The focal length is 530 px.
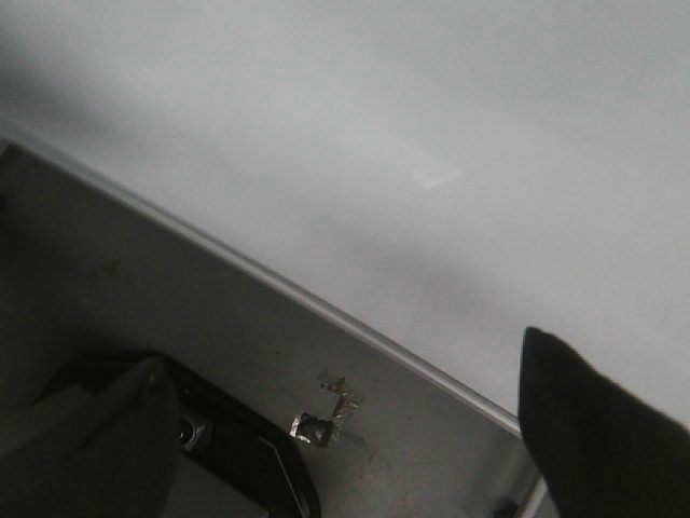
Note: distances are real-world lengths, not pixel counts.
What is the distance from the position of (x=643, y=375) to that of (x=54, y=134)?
1.518 ft

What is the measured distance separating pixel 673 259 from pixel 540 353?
19.8 centimetres

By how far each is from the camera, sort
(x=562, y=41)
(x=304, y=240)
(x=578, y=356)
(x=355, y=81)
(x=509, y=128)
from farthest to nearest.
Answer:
(x=304, y=240) → (x=355, y=81) → (x=509, y=128) → (x=562, y=41) → (x=578, y=356)

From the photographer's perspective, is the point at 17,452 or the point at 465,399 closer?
the point at 17,452

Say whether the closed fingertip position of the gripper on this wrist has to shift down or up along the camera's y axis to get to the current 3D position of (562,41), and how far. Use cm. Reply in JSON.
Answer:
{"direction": "up", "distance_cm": 11.9}

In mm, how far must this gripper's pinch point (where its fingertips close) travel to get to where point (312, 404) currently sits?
982

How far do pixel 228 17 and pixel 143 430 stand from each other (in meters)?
0.258

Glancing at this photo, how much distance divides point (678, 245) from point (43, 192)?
123.7 cm

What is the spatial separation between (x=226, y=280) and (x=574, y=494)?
3.528 ft

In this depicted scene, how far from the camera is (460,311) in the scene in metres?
0.348

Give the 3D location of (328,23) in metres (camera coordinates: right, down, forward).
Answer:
(-0.007, -0.114, 0.272)

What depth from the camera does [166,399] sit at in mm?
108

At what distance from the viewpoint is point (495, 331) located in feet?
1.129

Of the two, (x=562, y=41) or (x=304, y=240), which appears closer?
(x=562, y=41)

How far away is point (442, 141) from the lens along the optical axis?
0.928 ft

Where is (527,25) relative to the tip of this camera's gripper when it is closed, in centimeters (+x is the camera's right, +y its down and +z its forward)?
(7.7, -12.7, 11.5)

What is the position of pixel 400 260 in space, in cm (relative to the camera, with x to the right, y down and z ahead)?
(3.9, 0.9, 34.7)

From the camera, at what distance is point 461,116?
0.269 metres

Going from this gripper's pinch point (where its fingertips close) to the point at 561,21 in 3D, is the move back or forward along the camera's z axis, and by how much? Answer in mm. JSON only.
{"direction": "forward", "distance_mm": 108}

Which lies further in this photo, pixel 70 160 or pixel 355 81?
pixel 70 160

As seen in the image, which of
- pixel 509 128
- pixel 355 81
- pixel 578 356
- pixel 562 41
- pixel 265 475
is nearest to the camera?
pixel 578 356

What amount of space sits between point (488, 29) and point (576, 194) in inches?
3.59

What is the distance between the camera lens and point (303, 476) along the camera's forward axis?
99.4 cm

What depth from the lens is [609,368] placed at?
0.319 meters

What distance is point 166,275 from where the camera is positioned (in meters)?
1.138

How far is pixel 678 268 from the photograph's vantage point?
26.3 cm

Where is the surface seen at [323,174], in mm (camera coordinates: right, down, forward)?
(-11, -46, 334)
